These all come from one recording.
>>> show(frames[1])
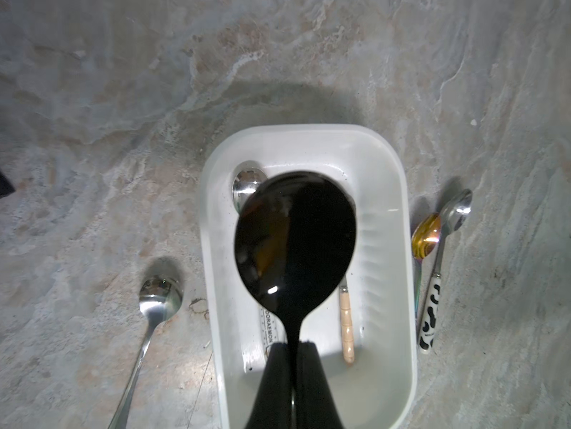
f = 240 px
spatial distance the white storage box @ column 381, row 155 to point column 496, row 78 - 23.6 centimetres
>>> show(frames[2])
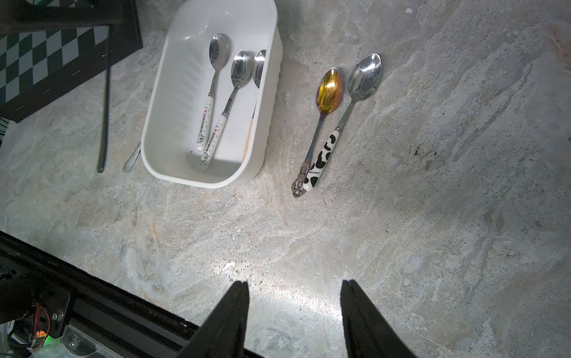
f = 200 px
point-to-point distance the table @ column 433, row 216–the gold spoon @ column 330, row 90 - 18.3 centimetres
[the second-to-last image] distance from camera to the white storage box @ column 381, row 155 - 20.2 centimetres
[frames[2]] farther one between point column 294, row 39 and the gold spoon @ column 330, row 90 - Point column 294, row 39
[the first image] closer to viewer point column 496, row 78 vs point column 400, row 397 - Point column 400, row 397
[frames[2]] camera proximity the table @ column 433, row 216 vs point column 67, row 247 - The table @ column 433, row 216
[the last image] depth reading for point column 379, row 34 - 26.9 centimetres
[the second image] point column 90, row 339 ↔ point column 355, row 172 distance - 46.8 centimetres
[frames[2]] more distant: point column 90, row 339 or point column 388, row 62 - Point column 90, row 339
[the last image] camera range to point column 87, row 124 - 37.8 centimetres
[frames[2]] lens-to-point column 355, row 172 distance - 25.2 centimetres
